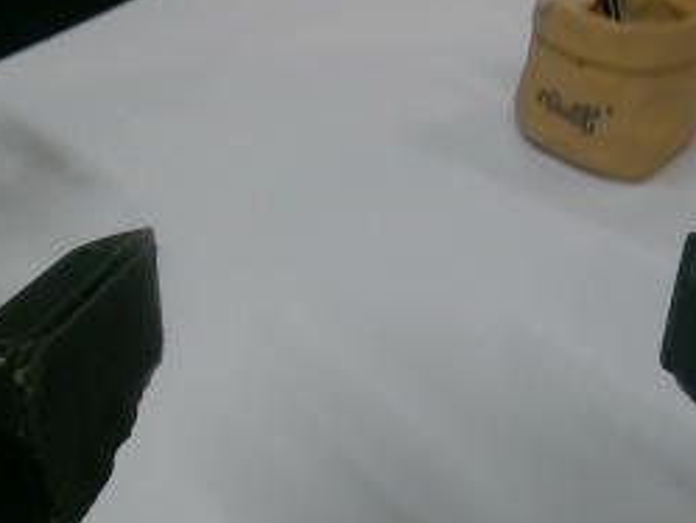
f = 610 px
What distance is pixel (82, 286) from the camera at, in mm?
It's 74 millimeters away.
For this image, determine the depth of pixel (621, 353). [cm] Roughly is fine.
About 22 centimeters from the camera.
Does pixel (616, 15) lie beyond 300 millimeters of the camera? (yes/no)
No.
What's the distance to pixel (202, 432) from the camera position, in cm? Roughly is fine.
Looks like 23 centimeters.
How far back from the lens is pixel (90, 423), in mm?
About 73 millimeters.
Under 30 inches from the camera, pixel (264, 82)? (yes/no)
Yes.
